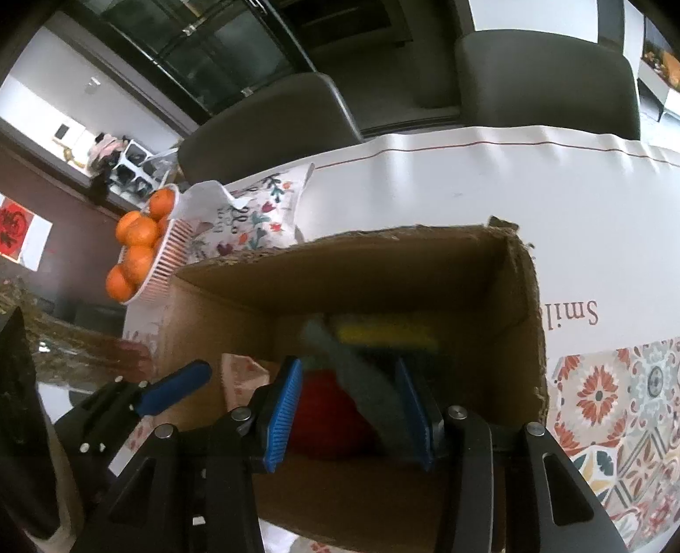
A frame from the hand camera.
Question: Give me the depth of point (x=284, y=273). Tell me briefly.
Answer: Point (x=284, y=273) has a depth from the camera of 17.0 cm.

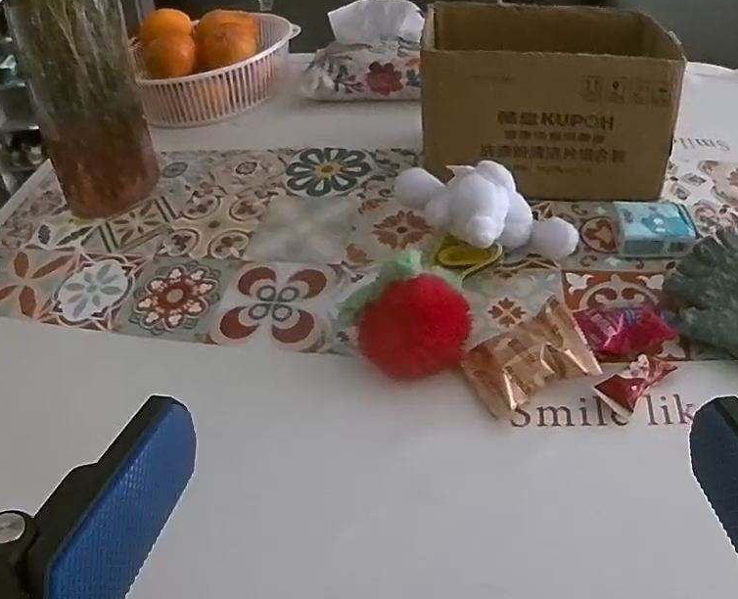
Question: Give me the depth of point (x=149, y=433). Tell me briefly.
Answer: Point (x=149, y=433) has a depth from the camera of 10.2 cm.

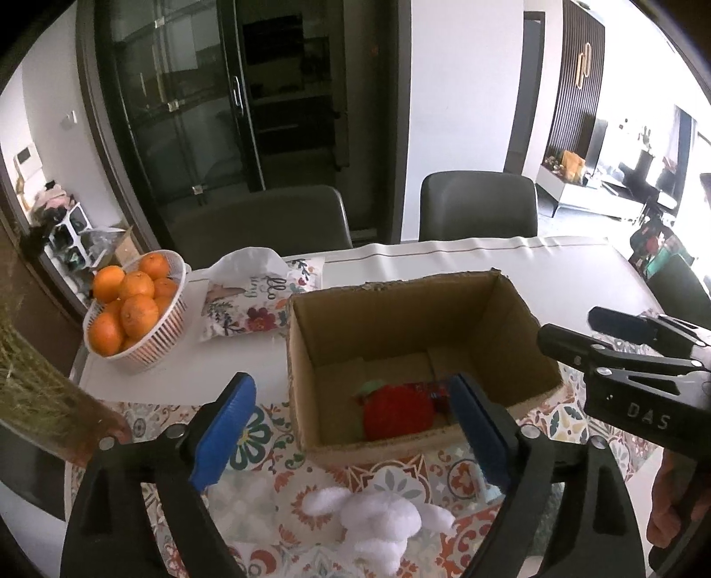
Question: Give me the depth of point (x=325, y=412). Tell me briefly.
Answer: Point (x=325, y=412) has a depth from the camera of 32.0 cm.

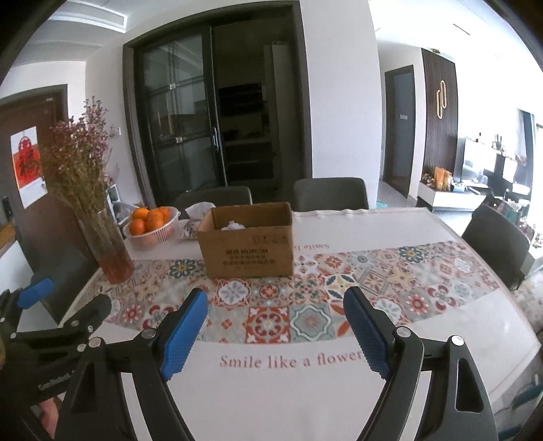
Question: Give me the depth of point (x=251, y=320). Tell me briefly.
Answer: Point (x=251, y=320) has a depth from the camera of 43.3 cm.

